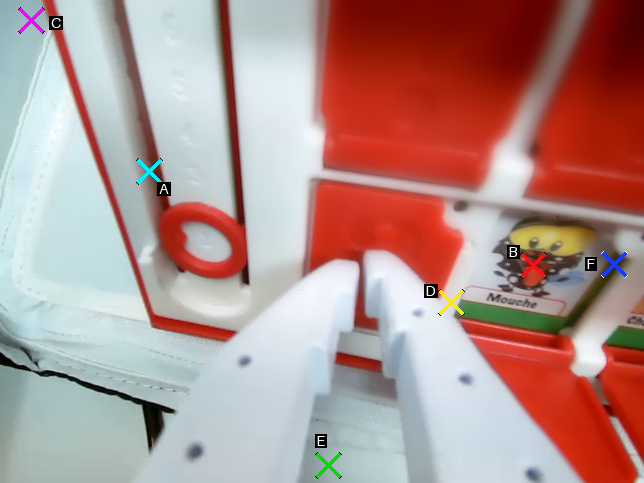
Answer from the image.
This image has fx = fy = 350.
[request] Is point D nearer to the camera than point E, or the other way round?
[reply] point D
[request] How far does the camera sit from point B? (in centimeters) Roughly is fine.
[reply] 7
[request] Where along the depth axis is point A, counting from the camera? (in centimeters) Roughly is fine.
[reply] 7
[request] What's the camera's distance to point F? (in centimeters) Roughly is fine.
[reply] 7
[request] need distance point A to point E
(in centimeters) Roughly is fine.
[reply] 10
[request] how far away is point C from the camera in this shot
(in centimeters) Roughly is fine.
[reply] 12
